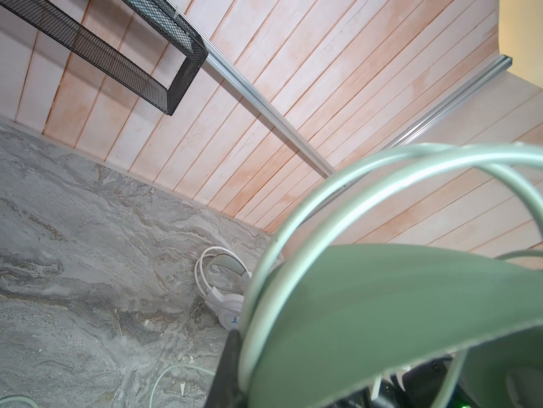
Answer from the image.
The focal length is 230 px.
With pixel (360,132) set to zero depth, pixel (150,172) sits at -7.6 in.
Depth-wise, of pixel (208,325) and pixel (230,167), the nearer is pixel (208,325).
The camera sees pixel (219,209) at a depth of 34.7 in.
